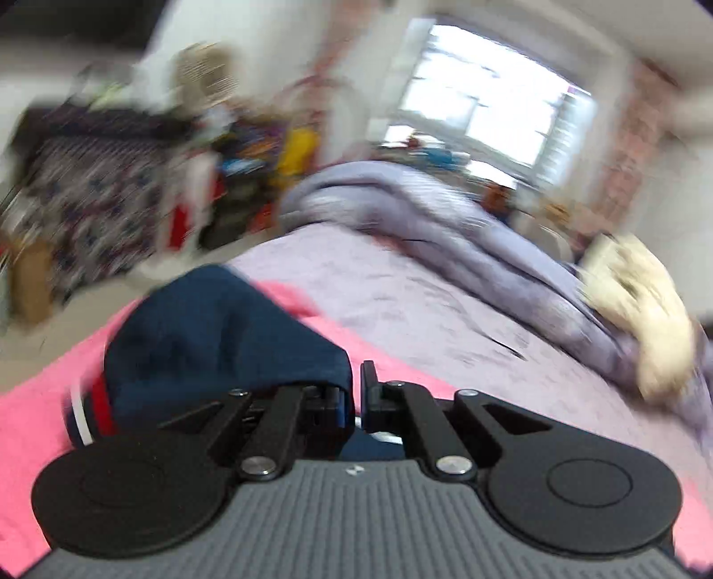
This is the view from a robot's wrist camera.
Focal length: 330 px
Question: Depth of the point at [211, 221] from the viewer?
Answer: 155 cm.

Question: How much farther off is the point at [559, 116] than the point at [455, 389]?
Answer: 190 cm.

Question: What's the z-distance of the point at [253, 36] from the camera?
Answer: 151 cm.

Question: Of the point at [270, 161] and the point at [279, 508], which is a longer way from the camera?
Answer: The point at [270, 161].

Question: Please tell me the depth of the point at [577, 177] as seen from the camera.
Answer: 199 cm.

